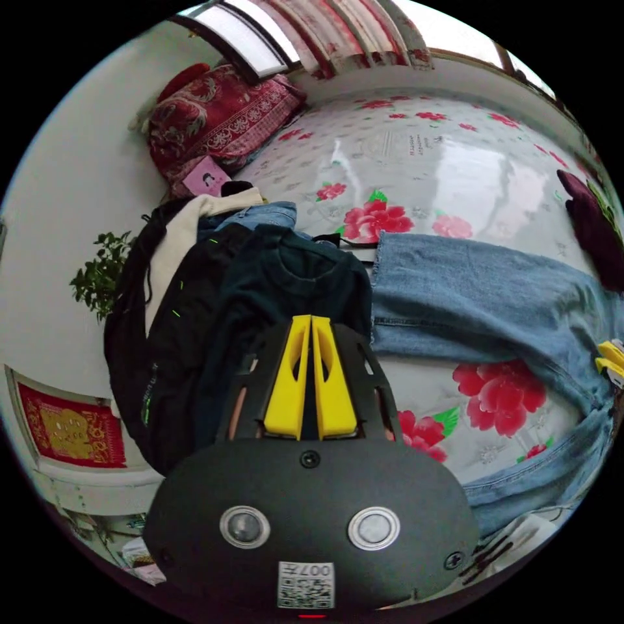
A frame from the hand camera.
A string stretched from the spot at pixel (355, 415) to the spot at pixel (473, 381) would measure 25.7 cm.
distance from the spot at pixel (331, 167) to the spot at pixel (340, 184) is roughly 11.9 cm
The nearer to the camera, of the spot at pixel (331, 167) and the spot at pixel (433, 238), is the spot at pixel (433, 238).
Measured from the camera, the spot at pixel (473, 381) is 19.6 cm away.
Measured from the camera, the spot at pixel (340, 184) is 41.7 cm away.
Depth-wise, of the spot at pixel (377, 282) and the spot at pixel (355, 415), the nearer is the spot at pixel (355, 415).
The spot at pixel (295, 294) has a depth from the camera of 28.9 cm.
